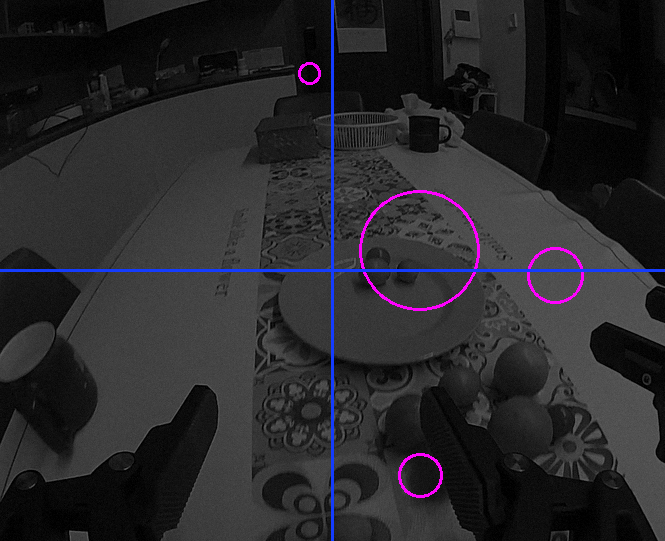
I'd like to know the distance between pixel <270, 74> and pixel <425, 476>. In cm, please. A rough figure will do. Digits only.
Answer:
197
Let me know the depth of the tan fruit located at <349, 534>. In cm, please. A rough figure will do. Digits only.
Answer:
17
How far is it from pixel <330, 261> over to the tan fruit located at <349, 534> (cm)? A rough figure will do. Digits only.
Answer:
31
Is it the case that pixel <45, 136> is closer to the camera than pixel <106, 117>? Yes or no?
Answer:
yes
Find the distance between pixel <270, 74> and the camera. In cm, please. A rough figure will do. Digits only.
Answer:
172
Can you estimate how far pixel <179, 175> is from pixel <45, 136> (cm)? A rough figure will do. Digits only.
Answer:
60
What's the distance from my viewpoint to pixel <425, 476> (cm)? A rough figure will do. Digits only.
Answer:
22
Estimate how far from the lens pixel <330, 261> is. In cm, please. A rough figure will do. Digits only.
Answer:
43
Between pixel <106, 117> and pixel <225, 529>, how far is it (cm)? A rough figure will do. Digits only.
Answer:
170
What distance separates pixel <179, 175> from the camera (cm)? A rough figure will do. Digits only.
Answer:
93
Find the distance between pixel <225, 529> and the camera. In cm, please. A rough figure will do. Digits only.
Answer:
19
